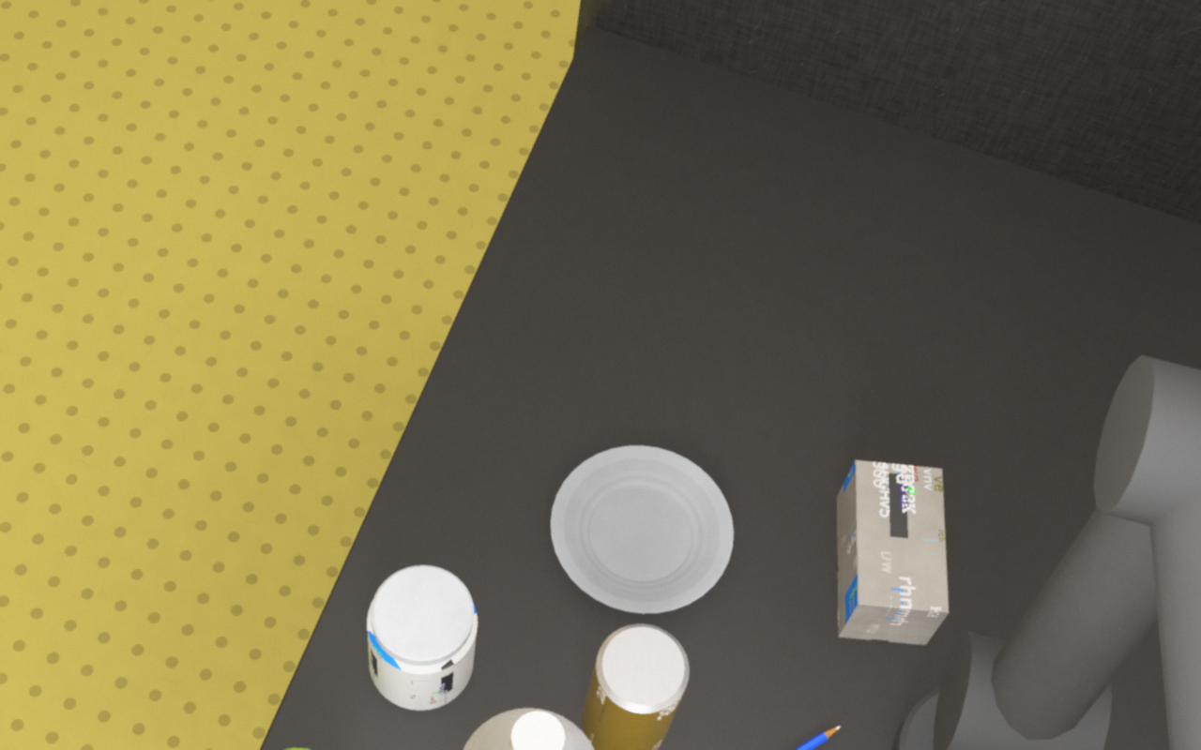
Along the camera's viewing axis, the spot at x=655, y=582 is 1.38 m out.
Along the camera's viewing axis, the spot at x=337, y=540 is 2.04 m out.
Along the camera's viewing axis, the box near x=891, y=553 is 1.34 m out.
